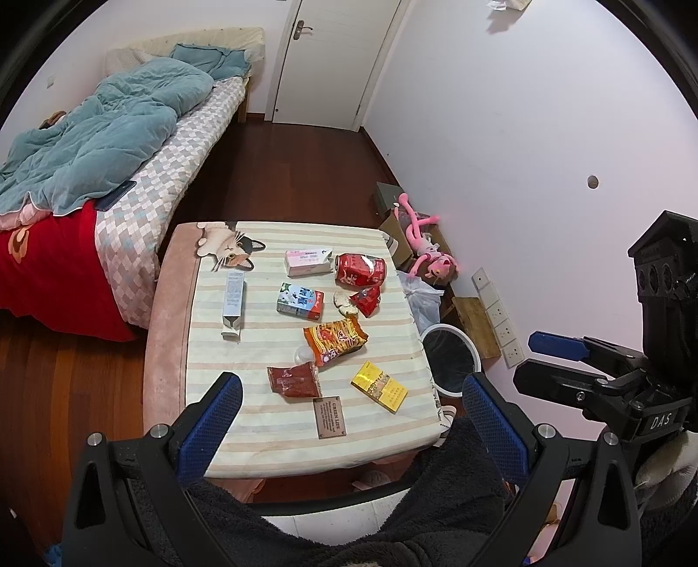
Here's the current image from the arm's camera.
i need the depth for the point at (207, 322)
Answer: 45.9 centimetres.
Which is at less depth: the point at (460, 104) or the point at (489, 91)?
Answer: The point at (489, 91).
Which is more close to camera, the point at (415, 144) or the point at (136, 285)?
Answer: The point at (136, 285).
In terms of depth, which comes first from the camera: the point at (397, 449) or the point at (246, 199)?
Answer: The point at (397, 449).
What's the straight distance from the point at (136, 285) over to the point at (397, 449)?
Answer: 69.1 centimetres.
